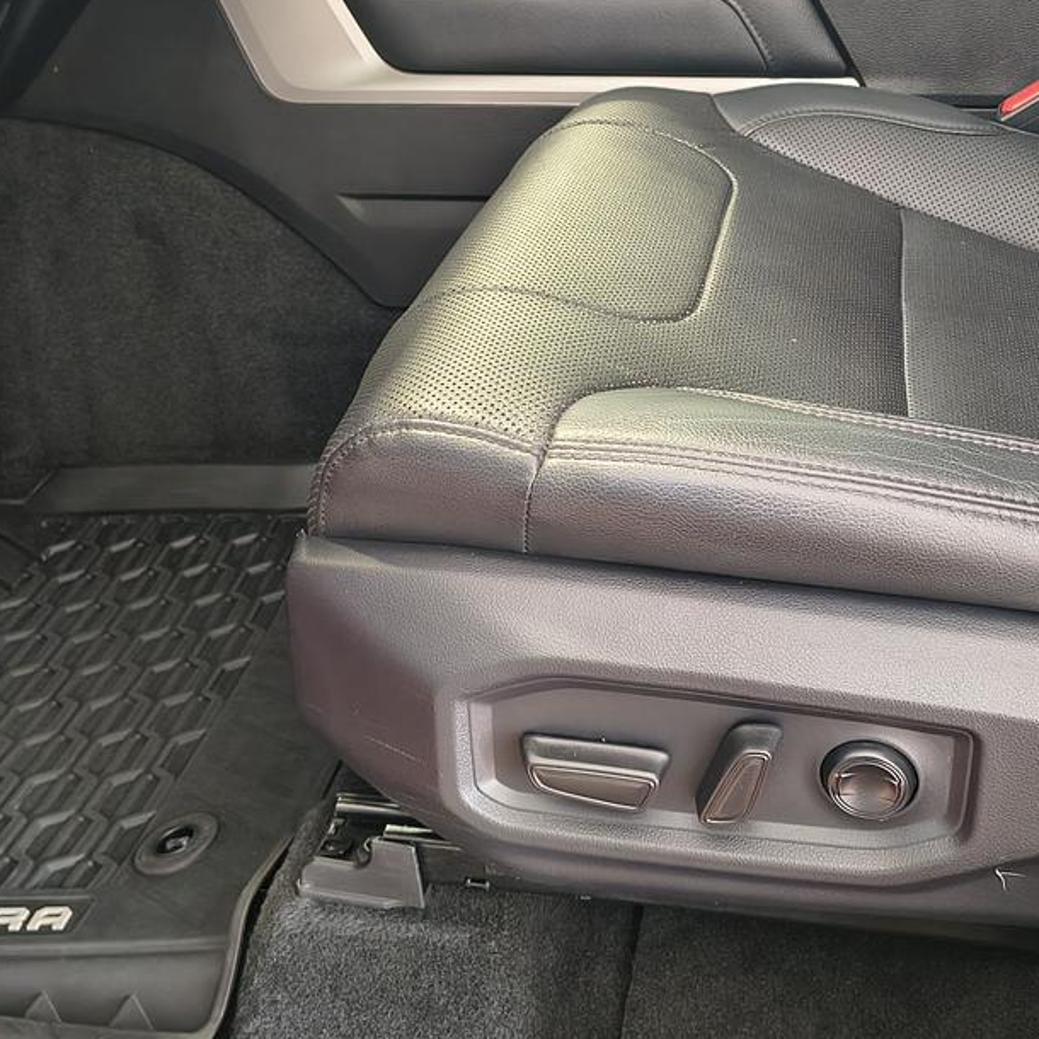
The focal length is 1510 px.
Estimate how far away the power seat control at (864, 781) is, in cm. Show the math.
Endpoints: (820, 781), (919, 782)
True size ≈ 5.0 cm
Size in pixels = √((919 − 820)² + (782 − 781)²) = 99 px
Depth = focal length × true size / size in pixels = 1510 × 5.0 / 99 = 76.3 cm
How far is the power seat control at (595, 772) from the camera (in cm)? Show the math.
Endpoints: (521, 748), (665, 770)
True size ≈ 7.6 cm
Size in pixels = √((665 − 521)² + (770 − 748)²) = 146 px
Depth = focal length × true size / size in pixels = 1510 × 7.6 / 146 = 78.6 cm
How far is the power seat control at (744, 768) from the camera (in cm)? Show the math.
Endpoints: (761, 723), (715, 826)
True size ≈ 5.8 cm
Size in pixels = √((761 − 715)² + (826 − 723)²) = 113 px
Depth = focal length × true size / size in pixels = 1510 × 5.8 / 113 = 77.5 cm
